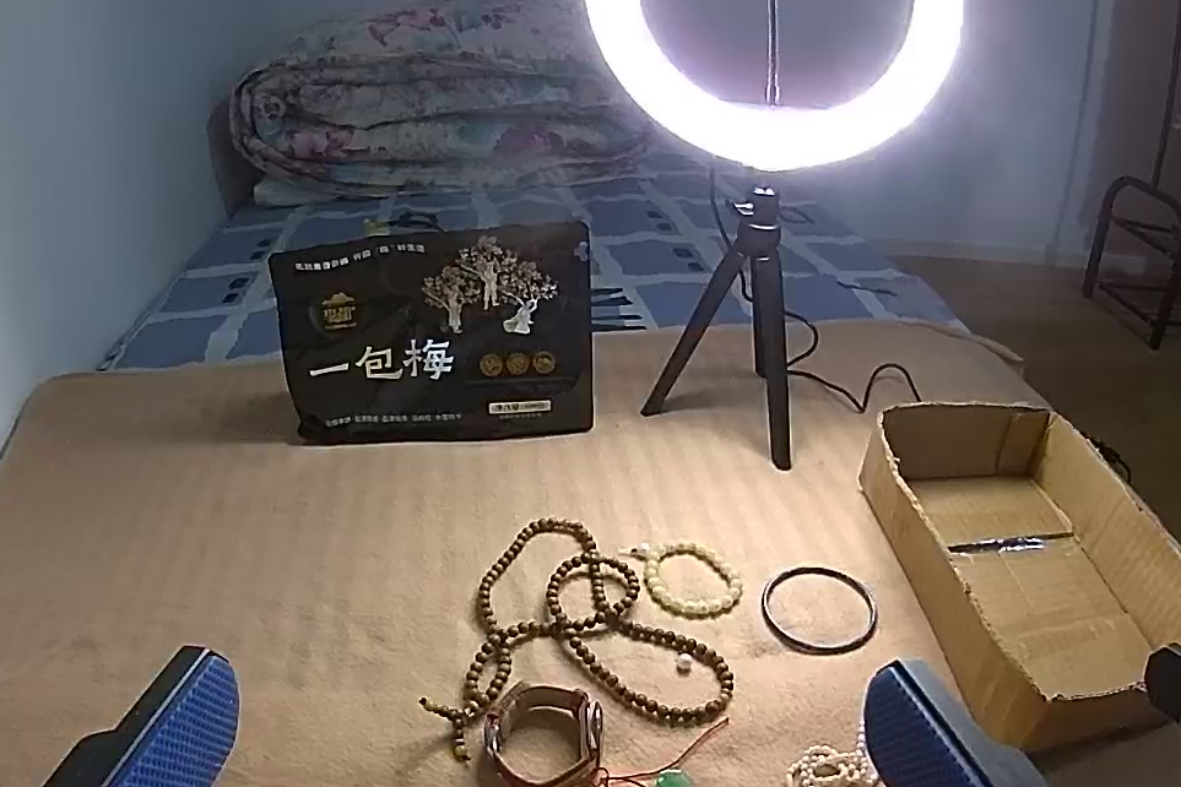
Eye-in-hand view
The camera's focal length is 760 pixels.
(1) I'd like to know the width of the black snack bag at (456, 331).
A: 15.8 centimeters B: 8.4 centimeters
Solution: A: 15.8 centimeters
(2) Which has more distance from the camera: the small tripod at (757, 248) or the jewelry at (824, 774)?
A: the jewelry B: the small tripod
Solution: B: the small tripod
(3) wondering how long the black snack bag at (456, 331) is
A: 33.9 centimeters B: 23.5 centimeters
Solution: B: 23.5 centimeters
